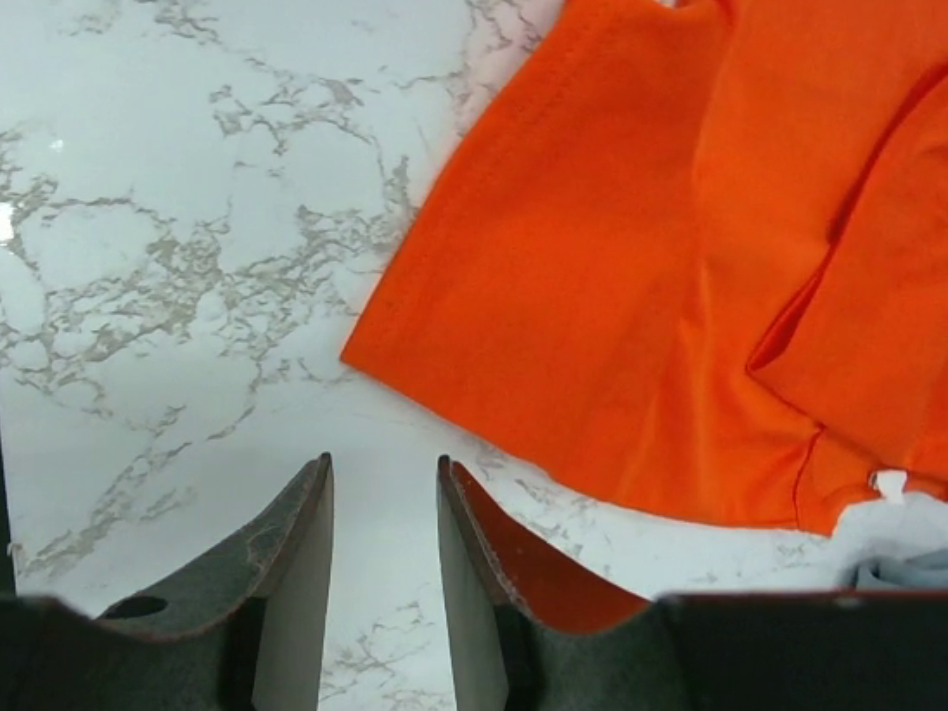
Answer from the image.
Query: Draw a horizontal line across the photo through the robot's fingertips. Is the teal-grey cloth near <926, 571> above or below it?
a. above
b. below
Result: b
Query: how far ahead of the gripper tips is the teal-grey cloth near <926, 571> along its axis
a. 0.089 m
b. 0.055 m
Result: a
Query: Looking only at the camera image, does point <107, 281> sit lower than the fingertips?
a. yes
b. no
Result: b
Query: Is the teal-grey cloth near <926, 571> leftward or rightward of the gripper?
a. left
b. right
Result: b
